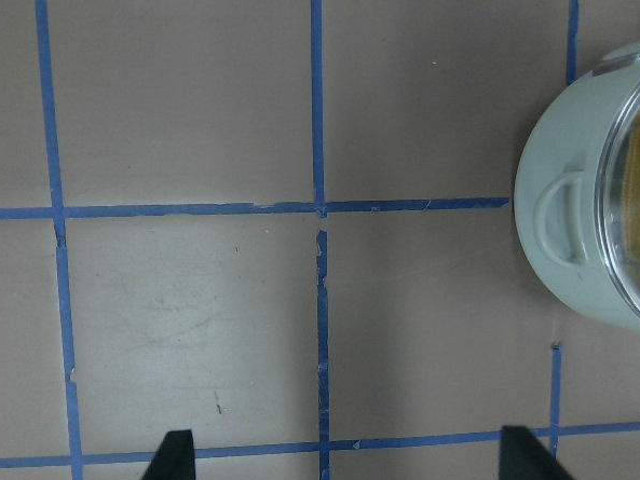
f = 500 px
1. Ignoring left-right and up-down, how far ahead of the fingers along the gripper's pointing direction is the lid? Round it.
21 cm
2. side-to-side offset of the lid from fingertips
Round it.
21 cm right
